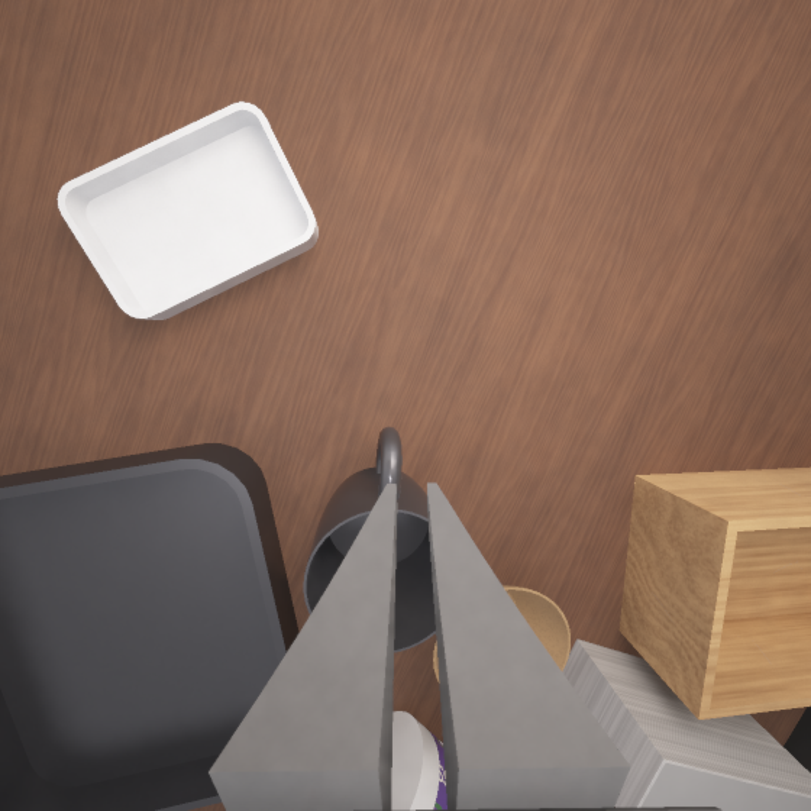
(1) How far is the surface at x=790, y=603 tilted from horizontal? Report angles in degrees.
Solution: 0°
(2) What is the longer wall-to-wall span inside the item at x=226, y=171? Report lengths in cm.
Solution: 10 centimetres
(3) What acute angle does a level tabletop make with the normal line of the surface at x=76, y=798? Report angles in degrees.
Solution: 0°
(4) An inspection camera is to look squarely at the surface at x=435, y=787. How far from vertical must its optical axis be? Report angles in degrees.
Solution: 60°
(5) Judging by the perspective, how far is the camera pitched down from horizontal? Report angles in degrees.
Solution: 78°
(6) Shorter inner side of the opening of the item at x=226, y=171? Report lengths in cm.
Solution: 6 centimetres
